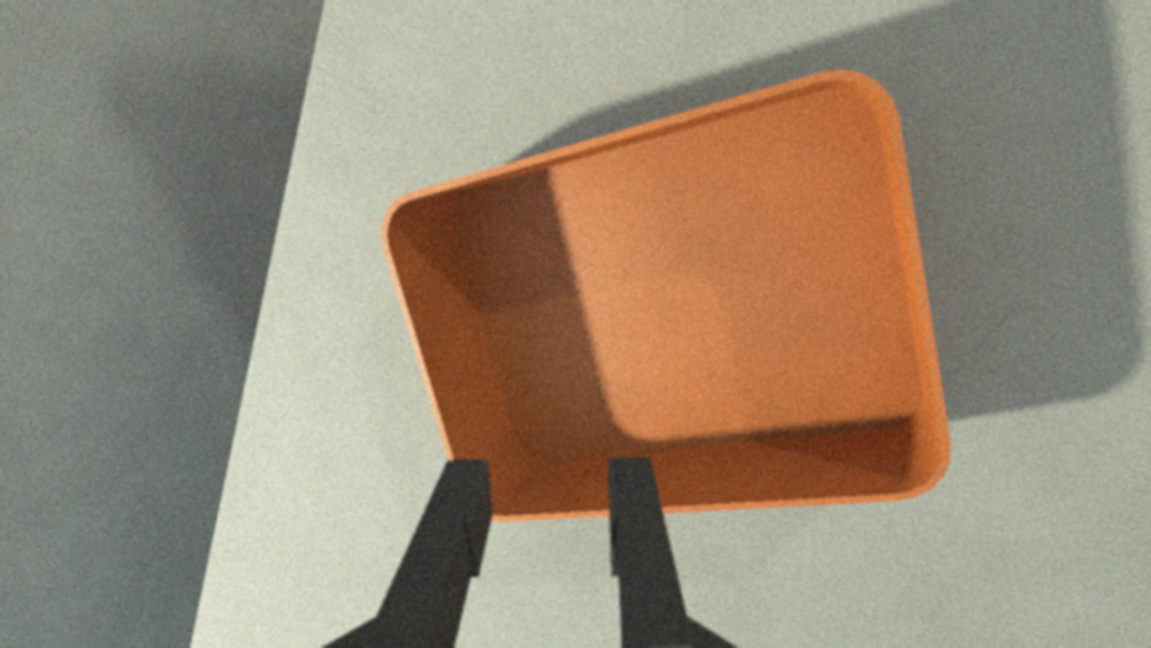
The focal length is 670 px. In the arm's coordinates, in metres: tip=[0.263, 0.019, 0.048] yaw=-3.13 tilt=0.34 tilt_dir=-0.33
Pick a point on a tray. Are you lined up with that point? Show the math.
Tray: pixel (686, 310)
Going straight down, the gripper lands at: (684, 313)
Gap right in the picture ≈ 0.001 m
Gap up in the picture ≈ 0.001 m
Picture right, in the arm's axes = (cos(yaw), sin(yaw)) = (cos(-3.13), sin(-3.13)) = (-1.000, -0.012)
Picture up, in the arm's axes = (-sin(yaw), cos(yaw)) = (0.012, -1.000)
Move = gap right × picture right + gap up × picture up = 0.001 × (-1.000, -0.012) + 0.001 × (0.012, -1.000) = (-0.001, -0.001) m
Goal = tip + move = (0.263, 0.019) + (-0.001, -0.001) = (0.262, 0.018) m
Length of the move = √((-0.001)² + (-0.001)²) = 0.001 m
Lined up (within 0.02 m)? 0.001 < 0.02, so yes
